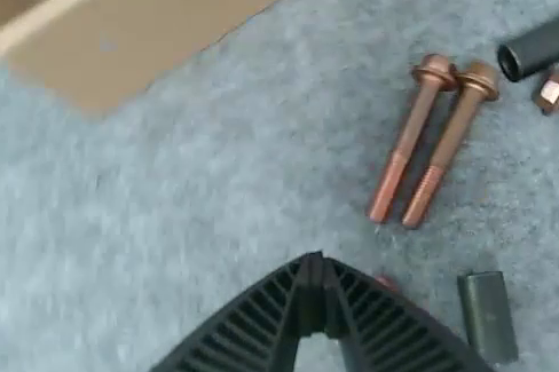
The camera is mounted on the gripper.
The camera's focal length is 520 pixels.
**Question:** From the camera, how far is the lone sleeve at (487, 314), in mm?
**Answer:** The camera is 198mm from the lone sleeve at (487, 314).

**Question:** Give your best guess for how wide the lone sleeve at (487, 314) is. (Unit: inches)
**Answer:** About 0.7in across.

